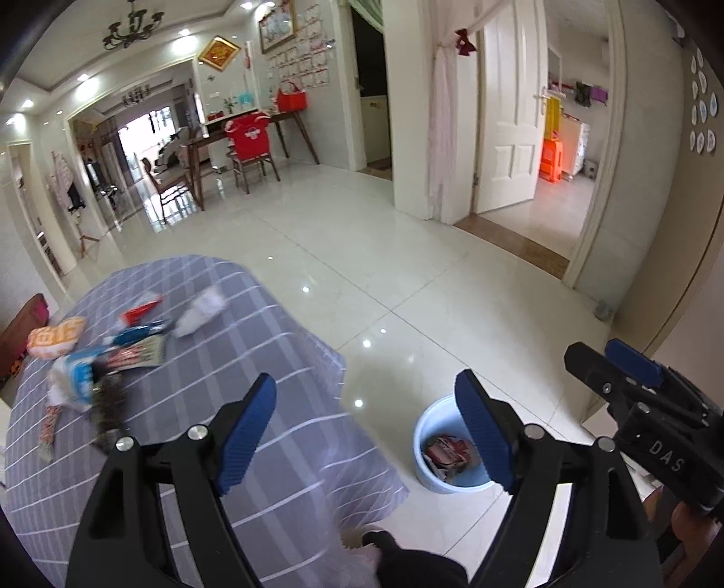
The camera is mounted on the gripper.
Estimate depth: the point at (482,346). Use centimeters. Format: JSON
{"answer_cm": 99.6}

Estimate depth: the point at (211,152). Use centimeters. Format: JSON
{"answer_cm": 330.6}

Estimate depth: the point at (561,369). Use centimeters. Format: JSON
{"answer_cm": 86.5}

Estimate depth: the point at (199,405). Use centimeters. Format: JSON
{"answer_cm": 16.6}

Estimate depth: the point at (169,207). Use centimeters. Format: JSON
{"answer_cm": 265.3}

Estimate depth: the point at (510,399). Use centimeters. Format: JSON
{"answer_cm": 82.0}

